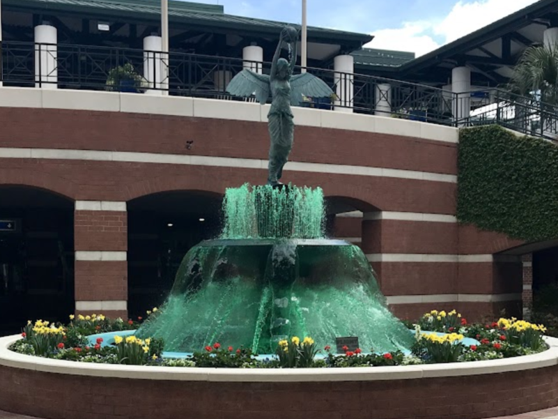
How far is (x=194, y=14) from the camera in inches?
1207

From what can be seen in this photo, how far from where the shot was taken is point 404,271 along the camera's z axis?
18.7 metres

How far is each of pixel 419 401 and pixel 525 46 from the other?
27.1 metres

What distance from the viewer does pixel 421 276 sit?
19.0 m

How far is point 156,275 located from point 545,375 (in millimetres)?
18186

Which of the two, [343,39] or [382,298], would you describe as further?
[343,39]

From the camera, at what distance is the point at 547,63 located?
20.8 metres

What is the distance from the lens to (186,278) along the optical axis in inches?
445

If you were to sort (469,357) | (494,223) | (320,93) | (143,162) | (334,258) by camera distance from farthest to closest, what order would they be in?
1. (494,223)
2. (143,162)
3. (320,93)
4. (334,258)
5. (469,357)

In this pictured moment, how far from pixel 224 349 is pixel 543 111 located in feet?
46.2

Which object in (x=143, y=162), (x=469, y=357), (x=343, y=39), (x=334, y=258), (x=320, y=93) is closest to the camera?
(x=469, y=357)

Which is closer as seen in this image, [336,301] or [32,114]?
[336,301]

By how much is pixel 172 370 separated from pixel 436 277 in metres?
12.6

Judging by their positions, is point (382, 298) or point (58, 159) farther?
point (58, 159)

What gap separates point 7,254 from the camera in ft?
77.0

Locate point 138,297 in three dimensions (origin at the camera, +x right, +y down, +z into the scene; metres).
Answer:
(-4.98, 3.12, 25.38)

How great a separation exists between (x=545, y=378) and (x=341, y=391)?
298 centimetres

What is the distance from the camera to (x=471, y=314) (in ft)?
63.7

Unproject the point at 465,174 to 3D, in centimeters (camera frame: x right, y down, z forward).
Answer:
(507, -95, 1954)

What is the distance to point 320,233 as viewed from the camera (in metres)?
14.2

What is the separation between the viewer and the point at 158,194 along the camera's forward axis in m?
16.9

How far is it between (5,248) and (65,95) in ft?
32.8

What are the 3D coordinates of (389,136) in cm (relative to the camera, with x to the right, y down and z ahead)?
(286, -189, 1852)
